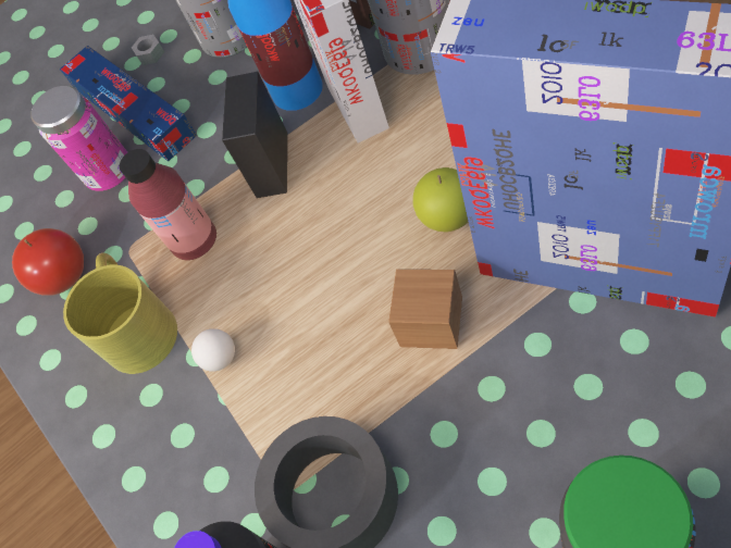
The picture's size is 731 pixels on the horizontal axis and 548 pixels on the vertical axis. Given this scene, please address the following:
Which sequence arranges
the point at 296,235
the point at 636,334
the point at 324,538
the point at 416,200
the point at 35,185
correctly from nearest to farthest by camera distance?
the point at 324,538, the point at 636,334, the point at 416,200, the point at 296,235, the point at 35,185

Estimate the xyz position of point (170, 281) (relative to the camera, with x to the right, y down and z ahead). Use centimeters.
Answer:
(-20.1, 0.7, 84.4)

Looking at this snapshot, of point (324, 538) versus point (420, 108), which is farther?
point (420, 108)

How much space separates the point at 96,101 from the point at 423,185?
1.471 feet

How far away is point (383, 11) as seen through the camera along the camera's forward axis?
83.2cm

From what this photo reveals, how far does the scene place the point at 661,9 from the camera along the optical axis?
0.495 m

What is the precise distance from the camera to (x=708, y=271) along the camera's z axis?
636mm

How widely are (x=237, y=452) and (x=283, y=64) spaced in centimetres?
40.2

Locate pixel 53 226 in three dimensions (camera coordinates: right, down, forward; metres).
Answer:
(-0.349, -0.053, 0.920)

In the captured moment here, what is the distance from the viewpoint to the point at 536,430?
68.1 centimetres

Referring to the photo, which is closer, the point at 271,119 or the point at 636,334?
the point at 636,334

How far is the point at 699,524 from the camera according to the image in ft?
2.026

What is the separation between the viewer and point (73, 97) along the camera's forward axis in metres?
0.843

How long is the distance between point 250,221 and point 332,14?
0.234m

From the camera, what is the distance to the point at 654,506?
50.3cm

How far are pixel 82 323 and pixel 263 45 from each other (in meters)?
0.331

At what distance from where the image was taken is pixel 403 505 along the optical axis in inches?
26.61
